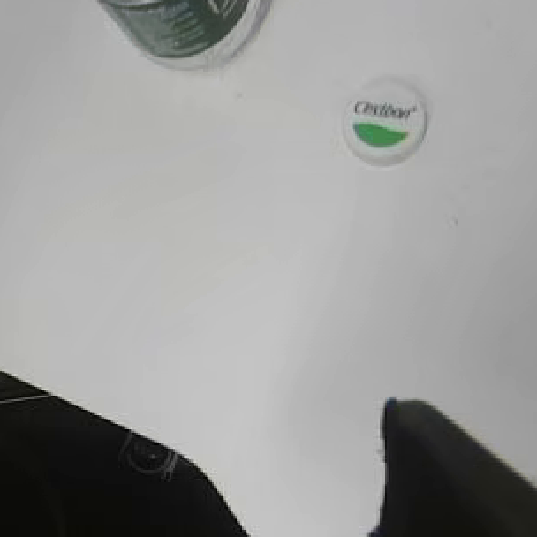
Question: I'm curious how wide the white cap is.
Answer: 32 mm

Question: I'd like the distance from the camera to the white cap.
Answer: 342 mm

